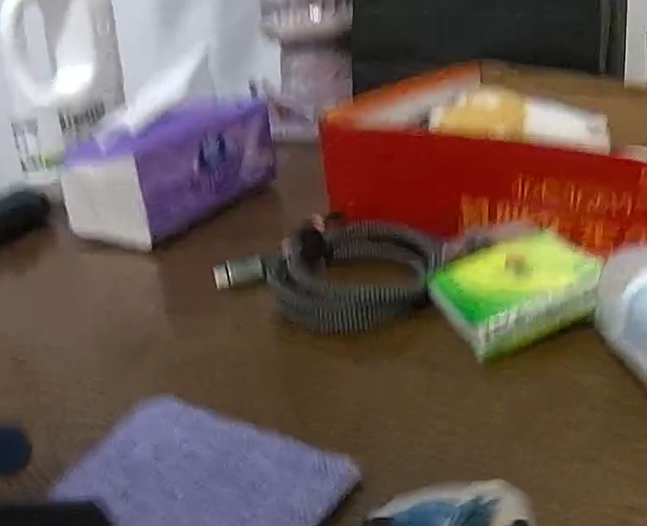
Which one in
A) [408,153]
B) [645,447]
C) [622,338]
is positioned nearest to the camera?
[645,447]

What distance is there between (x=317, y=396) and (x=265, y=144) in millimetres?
283

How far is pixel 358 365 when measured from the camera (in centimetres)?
26.3

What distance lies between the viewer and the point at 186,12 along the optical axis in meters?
0.939

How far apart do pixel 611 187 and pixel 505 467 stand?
0.479 ft

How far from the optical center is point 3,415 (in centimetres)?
27.1

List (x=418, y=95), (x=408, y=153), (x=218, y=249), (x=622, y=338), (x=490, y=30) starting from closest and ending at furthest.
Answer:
1. (x=622, y=338)
2. (x=408, y=153)
3. (x=218, y=249)
4. (x=418, y=95)
5. (x=490, y=30)

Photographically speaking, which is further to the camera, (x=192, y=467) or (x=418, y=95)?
(x=418, y=95)

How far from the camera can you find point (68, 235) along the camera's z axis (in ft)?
1.579

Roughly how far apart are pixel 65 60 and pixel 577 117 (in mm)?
460

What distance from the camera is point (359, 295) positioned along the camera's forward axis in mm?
288

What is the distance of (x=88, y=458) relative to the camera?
22.8 centimetres

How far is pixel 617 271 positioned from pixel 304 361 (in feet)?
0.441

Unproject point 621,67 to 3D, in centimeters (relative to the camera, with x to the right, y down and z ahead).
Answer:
(26.8, -19.6, 53.7)

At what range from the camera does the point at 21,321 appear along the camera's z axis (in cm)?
35.8

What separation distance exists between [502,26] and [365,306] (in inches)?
14.56

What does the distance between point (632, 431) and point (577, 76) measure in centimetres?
39.5

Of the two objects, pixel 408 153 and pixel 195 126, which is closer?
pixel 408 153

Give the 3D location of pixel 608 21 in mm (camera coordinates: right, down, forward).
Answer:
(237, -224, 498)

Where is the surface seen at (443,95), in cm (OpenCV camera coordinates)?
(8.7, -13.1, 47.6)

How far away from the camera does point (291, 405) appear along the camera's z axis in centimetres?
24.5

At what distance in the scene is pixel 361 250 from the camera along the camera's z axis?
34.8cm

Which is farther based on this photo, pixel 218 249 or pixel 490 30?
pixel 490 30
